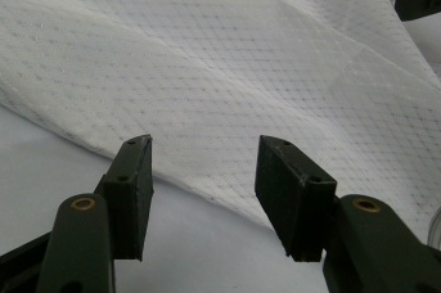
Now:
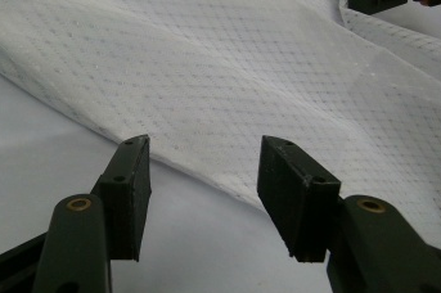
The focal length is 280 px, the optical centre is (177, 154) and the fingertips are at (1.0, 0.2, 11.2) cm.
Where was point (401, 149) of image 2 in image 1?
[382, 146]
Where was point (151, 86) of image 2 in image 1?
[120, 89]
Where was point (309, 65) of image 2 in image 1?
[289, 63]
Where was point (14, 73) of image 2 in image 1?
out of view
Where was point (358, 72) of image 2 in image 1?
[338, 69]
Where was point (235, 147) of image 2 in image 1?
[210, 149]
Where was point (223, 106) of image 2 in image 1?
[195, 107]
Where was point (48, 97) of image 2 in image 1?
[12, 102]
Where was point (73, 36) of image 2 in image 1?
[37, 40]
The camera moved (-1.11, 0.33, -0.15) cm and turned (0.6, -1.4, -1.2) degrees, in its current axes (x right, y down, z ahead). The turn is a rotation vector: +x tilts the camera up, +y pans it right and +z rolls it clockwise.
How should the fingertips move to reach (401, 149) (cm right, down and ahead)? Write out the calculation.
In image 1: (382, 146)
Lens distortion: small
Corrected for the turn = (382, 146) rotated by (-0.6, 1.4, 1.2) degrees = (393, 153)
Disparity in x = 393 - 401 = -8 px, too small to triangulate
Depth by eye: about 20.9 cm
Right of the camera: about 16.9 cm
Down from the camera: about -0.4 cm
Offset = (right, down, depth) - fingertips = (16.9, -0.4, 20.9) - (1.0, 0.2, 11.2) = (15.9, -0.6, 9.7) cm
Would closing now pinch that exact spot? no
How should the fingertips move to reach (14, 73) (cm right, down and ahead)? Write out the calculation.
In image 1: out of view, so can't triangulate
Depth by eye: about 13.4 cm
Right of the camera = (x - centre x) * depth / focal length = (14 - 177) * 13.4 / 280 = -7.8 cm
Down from the camera = (y - centre y) * depth / focal length = (73 - 154) * 13.4 / 280 = -3.9 cm
Offset = (right, down, depth) - fingertips = (-7.8, -3.9, 13.4) - (1.0, 0.2, 11.2) = (-8.8, -4.1, 2.2) cm
Would closing now pinch that exact spot? no
